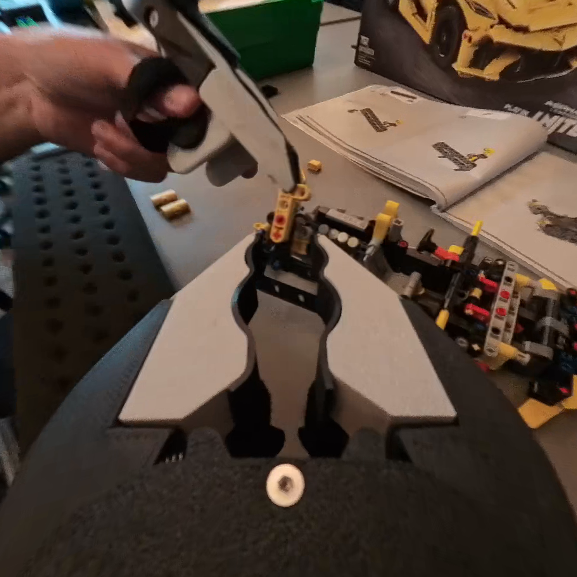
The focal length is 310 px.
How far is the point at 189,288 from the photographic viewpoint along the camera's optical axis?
0.327 feet

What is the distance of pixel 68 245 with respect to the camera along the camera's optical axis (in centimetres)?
24.8

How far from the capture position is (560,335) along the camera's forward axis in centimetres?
19.3

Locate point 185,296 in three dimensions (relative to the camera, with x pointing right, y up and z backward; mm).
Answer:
(-32, -2, -96)

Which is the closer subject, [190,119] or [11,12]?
[190,119]

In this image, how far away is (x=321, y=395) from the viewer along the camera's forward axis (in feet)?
0.639

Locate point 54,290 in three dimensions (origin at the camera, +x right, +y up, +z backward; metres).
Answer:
(-0.166, 0.000, -0.222)

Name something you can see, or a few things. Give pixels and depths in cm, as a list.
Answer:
- yellow beam (281,218): 16.3 cm
- open instruction booklet (422,147): 35.7 cm
- green bin (273,19): 44.2 cm
- black perforated chair (80,260): 23.9 cm

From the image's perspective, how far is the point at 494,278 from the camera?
0.725 feet

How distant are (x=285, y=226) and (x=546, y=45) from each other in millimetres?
416

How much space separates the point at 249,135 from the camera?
14.7 centimetres

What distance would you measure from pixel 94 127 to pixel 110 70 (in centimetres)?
4.2

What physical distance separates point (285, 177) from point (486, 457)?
132mm

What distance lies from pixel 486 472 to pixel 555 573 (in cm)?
1.3

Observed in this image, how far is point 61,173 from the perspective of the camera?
12.21 inches

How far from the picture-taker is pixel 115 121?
19.4 cm

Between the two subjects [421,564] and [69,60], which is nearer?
[421,564]

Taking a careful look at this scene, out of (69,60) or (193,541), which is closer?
(193,541)
